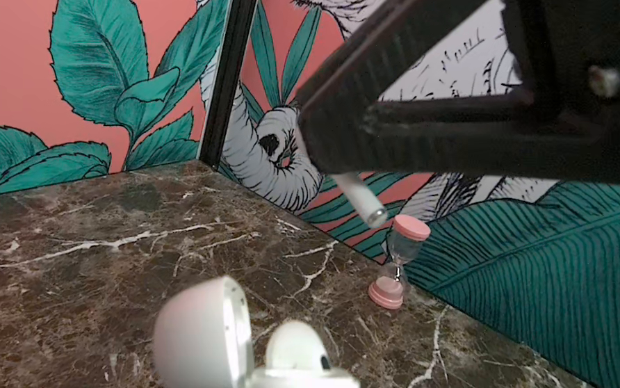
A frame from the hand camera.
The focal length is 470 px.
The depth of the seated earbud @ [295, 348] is 0.09 metres.
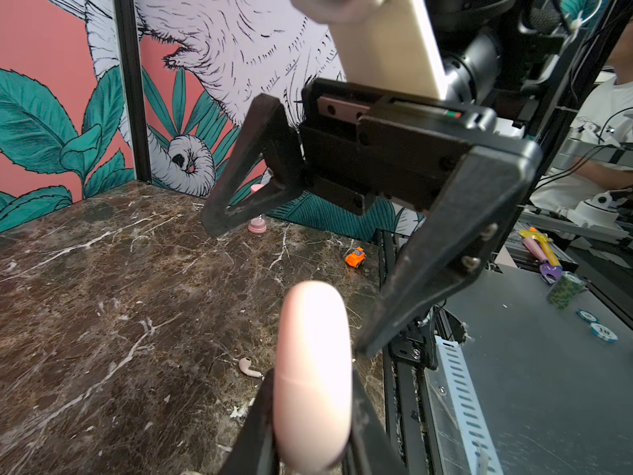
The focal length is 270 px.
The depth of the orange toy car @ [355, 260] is 0.59 metres.
